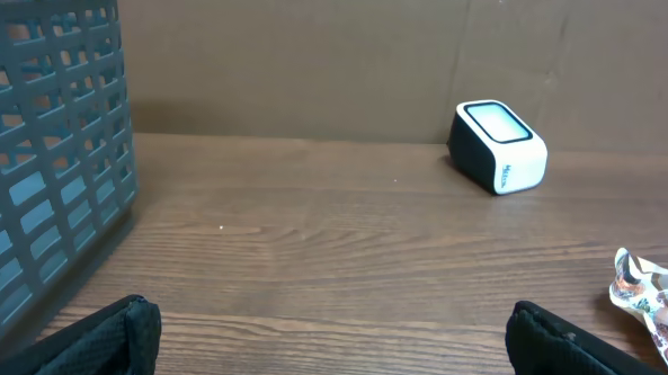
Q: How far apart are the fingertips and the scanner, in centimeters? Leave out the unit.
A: 42.5
